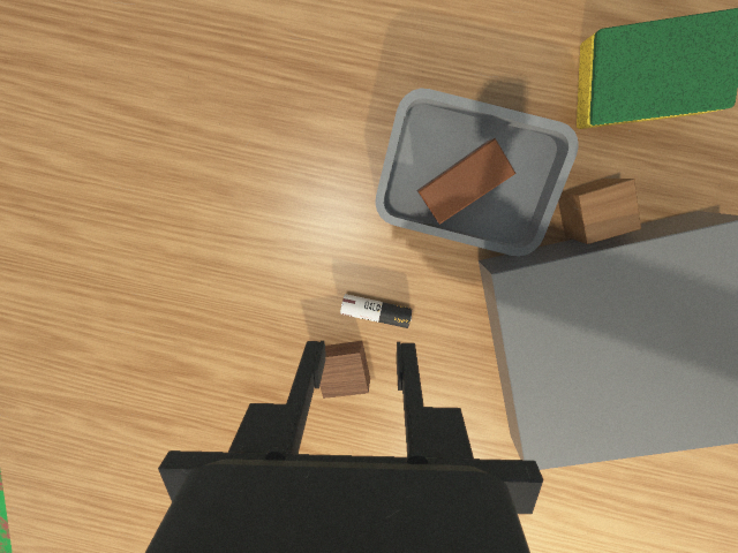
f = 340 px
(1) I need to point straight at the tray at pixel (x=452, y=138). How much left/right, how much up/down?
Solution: Right 7.0 cm / up 6.5 cm
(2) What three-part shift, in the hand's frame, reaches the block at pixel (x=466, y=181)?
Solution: Right 7.8 cm / up 3.5 cm / forward 18.3 cm
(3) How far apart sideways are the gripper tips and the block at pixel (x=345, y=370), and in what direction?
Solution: Left 2.7 cm
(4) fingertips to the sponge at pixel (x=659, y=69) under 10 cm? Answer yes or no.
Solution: No
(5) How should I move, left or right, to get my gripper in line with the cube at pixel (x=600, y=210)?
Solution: Right
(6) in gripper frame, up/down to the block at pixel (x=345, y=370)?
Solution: Down 15.2 cm
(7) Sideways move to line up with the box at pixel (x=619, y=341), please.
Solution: Right 21.4 cm
